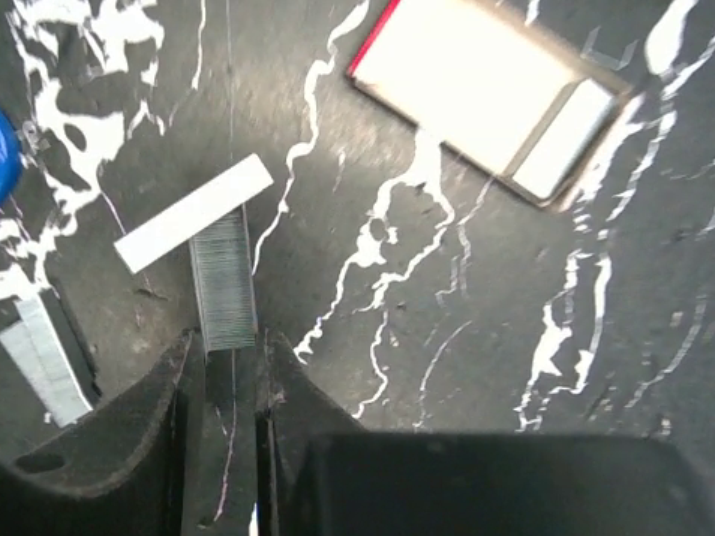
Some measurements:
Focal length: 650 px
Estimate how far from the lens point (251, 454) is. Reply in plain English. Point (251, 454) sits about 8.1 inches away.
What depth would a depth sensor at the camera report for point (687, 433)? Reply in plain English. It's roughly 8.8 inches from the lens.
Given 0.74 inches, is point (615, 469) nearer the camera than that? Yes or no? No.
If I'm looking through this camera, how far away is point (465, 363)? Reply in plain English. 8.3 inches, roughly.
